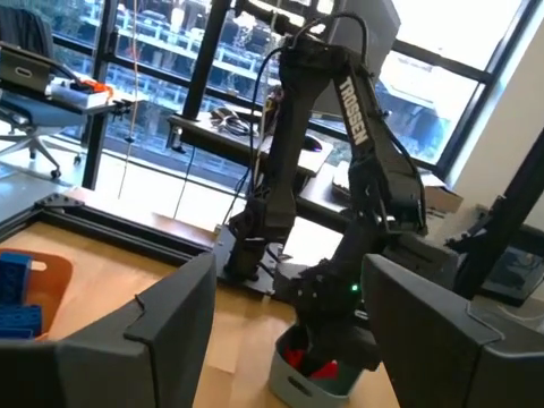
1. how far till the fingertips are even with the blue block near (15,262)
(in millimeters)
About 281 millimeters
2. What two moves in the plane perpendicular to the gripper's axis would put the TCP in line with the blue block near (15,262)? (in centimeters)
29.4 centimeters left, 15.0 centimeters down
